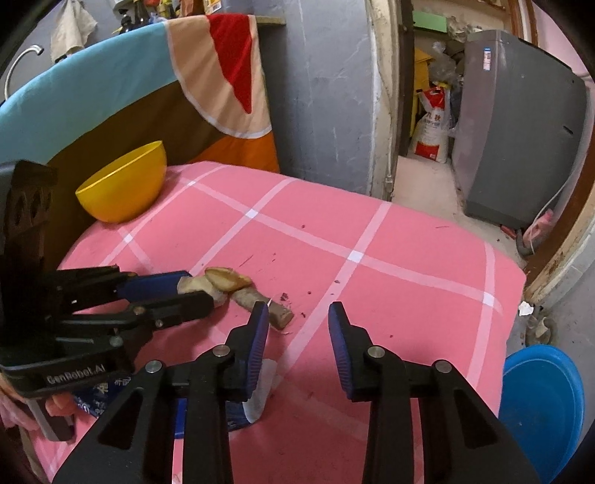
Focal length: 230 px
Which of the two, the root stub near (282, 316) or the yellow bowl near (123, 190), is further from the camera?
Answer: The yellow bowl
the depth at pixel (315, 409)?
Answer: Around 10.0 centimeters
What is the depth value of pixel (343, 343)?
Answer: Around 8.6 centimeters
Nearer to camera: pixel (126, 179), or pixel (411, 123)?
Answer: Pixel (126, 179)
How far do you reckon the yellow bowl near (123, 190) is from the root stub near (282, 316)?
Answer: Around 21.6 centimeters
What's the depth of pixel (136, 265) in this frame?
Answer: Around 18.3 centimeters
